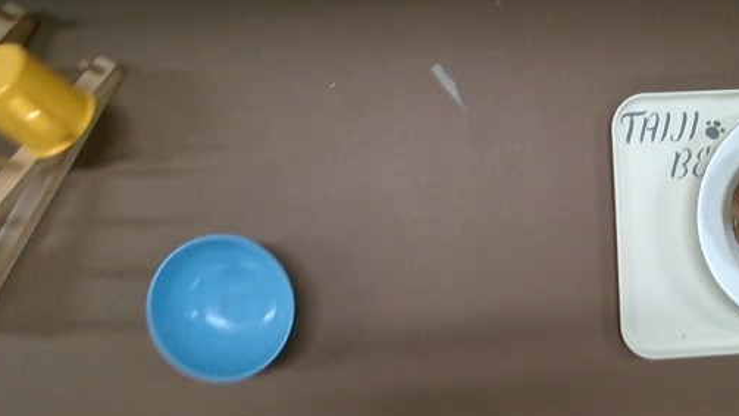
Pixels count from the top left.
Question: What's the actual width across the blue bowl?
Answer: 13.6cm.

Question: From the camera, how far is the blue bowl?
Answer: 56.1cm.

